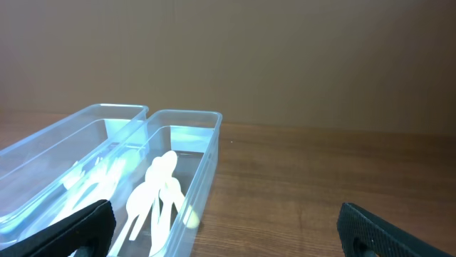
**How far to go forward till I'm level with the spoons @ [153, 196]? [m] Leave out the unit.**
0.209

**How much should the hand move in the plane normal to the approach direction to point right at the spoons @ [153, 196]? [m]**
left by 0.114, down by 0.175

